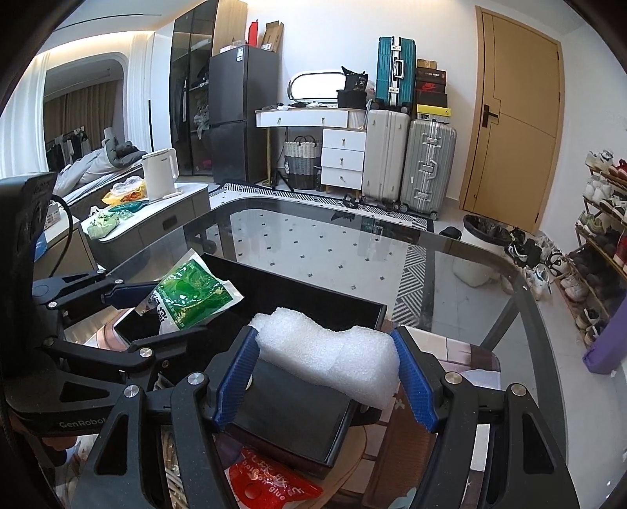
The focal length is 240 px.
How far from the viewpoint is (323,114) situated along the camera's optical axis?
1.582 metres

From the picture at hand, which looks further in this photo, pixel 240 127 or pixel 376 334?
pixel 240 127

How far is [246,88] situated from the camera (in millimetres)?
1606

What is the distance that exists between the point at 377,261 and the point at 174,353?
0.331m

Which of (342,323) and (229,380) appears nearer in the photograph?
(229,380)

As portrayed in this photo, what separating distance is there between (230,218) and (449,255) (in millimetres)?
468

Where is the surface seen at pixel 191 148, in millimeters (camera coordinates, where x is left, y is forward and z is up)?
(1560, 2226, 1427)

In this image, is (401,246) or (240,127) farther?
(240,127)

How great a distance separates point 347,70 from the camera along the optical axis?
1.372 m

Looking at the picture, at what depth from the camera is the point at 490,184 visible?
1.750 m

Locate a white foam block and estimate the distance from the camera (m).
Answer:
[329,356], 0.103 m

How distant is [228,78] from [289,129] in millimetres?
849

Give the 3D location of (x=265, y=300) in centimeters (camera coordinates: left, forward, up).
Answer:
(5.4, 20.9, -2.7)

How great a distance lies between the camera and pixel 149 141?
2.254m

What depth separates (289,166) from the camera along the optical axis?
80.60 inches

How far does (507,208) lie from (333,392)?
2478 mm

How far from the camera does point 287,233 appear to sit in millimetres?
448

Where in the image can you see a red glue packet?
[270,486]

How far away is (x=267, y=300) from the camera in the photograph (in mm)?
208
